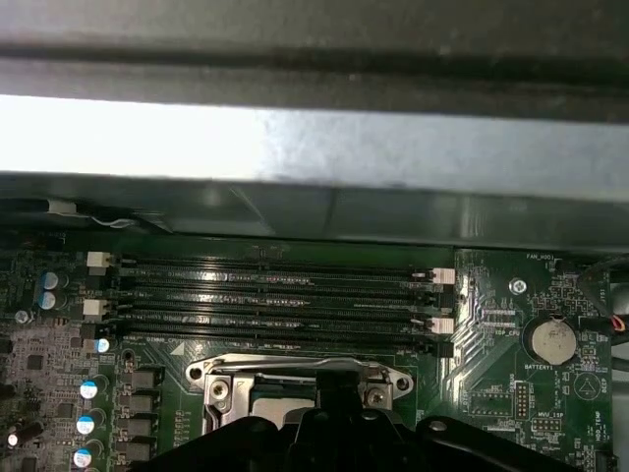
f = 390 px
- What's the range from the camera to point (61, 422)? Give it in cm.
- around 17.5 cm
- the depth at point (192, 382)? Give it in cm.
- around 17.6 cm
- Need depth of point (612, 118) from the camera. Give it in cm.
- around 3.3 cm
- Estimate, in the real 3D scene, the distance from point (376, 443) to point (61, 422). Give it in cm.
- around 15.6 cm
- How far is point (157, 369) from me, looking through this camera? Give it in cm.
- around 17.6 cm
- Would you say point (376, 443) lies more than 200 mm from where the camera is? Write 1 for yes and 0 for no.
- 0
